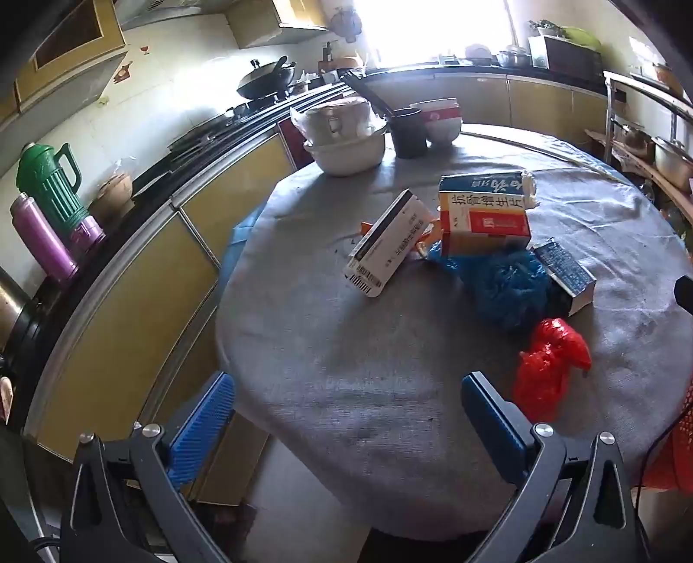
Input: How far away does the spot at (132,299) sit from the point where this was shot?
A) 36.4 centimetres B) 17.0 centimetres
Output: A) 36.4 centimetres
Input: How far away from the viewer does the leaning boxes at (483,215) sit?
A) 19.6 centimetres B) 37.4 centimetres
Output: A) 19.6 centimetres
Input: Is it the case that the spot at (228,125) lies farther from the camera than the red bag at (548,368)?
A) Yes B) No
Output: A) Yes
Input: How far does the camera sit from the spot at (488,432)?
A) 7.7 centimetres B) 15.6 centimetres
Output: A) 7.7 centimetres
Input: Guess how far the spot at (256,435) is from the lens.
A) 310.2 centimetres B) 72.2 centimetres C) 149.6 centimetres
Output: B) 72.2 centimetres
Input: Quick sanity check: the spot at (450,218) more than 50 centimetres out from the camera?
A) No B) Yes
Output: A) No
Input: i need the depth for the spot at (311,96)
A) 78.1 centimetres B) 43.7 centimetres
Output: A) 78.1 centimetres
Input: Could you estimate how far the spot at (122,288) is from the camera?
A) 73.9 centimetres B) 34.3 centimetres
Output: B) 34.3 centimetres
